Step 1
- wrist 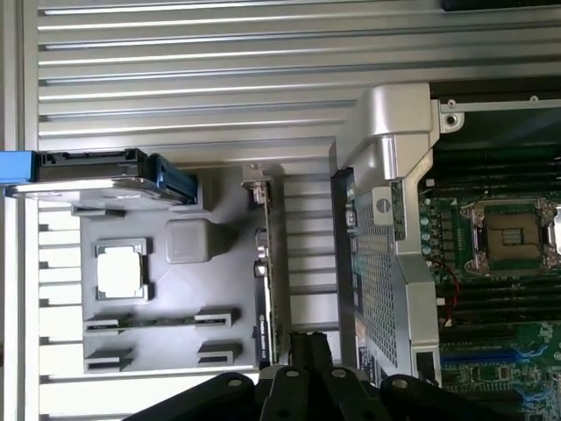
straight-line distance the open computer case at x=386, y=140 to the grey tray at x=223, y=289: 232 millimeters
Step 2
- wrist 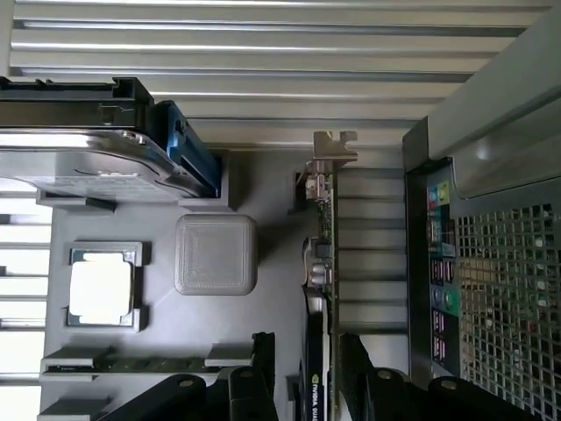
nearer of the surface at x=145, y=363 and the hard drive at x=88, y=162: the hard drive at x=88, y=162
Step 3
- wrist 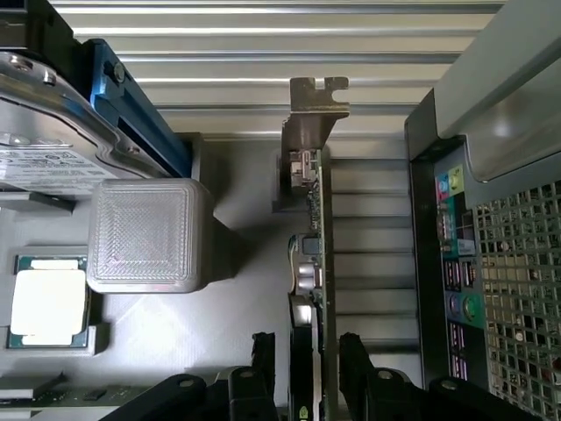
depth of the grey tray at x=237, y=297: 218 millimeters
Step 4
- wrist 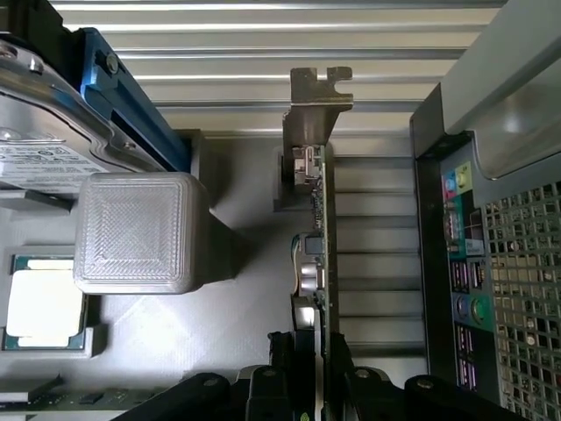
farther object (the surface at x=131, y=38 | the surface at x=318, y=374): the surface at x=131, y=38
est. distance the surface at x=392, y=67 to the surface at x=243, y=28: 111 millimeters
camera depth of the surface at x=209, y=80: 243 millimeters
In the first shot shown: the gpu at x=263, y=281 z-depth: 287 millimeters
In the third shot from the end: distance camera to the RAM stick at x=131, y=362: 243 millimeters
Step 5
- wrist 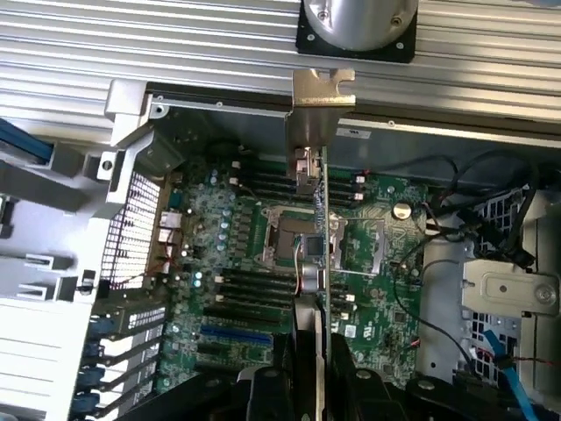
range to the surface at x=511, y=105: 445 millimeters
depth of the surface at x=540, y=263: 312 millimeters
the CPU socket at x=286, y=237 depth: 406 millimeters
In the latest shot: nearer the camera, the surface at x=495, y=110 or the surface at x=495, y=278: the surface at x=495, y=278
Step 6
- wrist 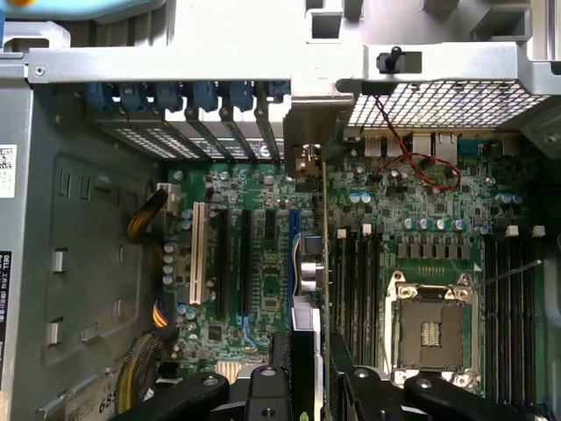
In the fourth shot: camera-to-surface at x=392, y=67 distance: 242 millimeters
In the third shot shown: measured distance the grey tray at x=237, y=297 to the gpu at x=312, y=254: 88 millimeters
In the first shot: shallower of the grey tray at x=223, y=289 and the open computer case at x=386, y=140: the open computer case
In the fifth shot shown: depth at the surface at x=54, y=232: 438 millimeters
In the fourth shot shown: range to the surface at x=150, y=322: 211 millimeters
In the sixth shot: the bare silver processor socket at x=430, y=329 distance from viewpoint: 285 millimeters
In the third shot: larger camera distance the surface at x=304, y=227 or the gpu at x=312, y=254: the surface at x=304, y=227
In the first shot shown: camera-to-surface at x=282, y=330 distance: 340 millimeters
